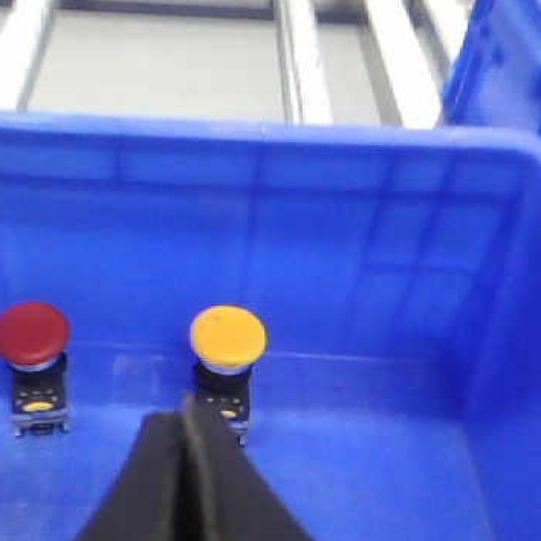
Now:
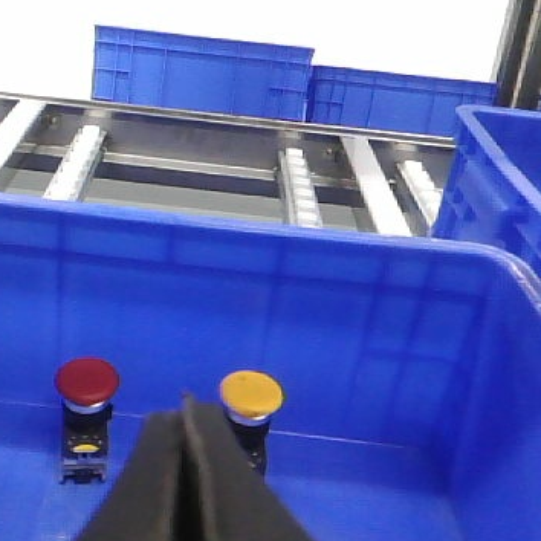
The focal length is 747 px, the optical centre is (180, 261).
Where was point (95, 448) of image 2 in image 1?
[50, 405]
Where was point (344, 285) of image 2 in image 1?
[340, 194]
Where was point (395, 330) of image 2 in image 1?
[403, 242]
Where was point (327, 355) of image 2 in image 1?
[321, 272]
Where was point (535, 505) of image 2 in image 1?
out of view
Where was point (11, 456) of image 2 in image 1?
out of view
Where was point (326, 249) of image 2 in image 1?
[316, 154]
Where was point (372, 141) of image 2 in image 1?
out of view
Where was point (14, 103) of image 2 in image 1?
out of view
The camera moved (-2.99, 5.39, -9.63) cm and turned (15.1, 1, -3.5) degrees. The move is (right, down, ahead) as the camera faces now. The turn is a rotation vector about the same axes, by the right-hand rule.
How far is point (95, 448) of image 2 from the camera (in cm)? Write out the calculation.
Same point in image 1: (50, 405)
Lens distortion: small
Corrected for the turn = (50, 405) rotated by (-15.1, -1, 3.5) degrees = (8, 616)
Shift in y = 616 - 448 = 168 px
Pixels from centre = 616 - 261 = 355 px
Depth = (focal length * move down - pixels from centre * move ahead) / shift = (747 * 5.39 - 355 * (-9.63)) / 168 = (4026.33 - (-3418.65)) / 168 = 7444.98 / 168 = 44.3 cm
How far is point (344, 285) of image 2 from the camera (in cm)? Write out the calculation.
Same point in image 1: (340, 194)
Lens distortion: small
Corrected for the turn = (340, 194) rotated by (-15.1, -1, 3.5) degrees = (326, 402)
Shift in y = 402 - 285 = 117 px
Pixels from centre = 402 - 261 = 141 px
Depth = (focal length * move down - pixels from centre * move ahead) / shift = (747 * 5.39 - 141 * (-9.63)) / 117 = (4026.33 - (-1357.83)) / 117 = 5384.16 / 117 = 46.0 cm
